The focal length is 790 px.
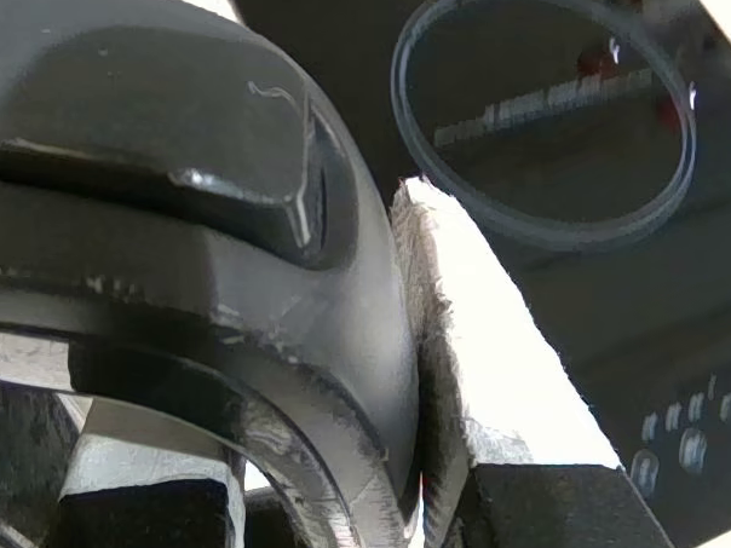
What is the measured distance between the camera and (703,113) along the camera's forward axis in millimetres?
535

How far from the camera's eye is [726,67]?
559 mm

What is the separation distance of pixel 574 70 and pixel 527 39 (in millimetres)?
36

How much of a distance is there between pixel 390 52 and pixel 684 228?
203 mm

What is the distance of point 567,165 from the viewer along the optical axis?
0.49m

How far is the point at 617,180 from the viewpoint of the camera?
49.5 centimetres

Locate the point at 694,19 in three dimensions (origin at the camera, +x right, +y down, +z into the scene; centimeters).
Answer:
(22.1, -17.4, 57.1)

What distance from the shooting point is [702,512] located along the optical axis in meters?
0.42

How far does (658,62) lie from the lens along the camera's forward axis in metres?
0.55

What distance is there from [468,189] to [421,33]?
0.12 m

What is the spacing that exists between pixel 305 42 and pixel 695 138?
250mm

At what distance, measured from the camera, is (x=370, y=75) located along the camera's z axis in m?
0.49

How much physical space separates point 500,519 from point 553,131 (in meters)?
0.45

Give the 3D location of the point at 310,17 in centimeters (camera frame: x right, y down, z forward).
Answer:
(-3.6, -16.3, 49.6)

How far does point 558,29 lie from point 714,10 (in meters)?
0.13

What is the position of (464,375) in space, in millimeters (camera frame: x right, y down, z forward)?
(10, 11, 89)

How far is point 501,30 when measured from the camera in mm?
527

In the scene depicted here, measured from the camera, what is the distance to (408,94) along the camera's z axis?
1.597 feet
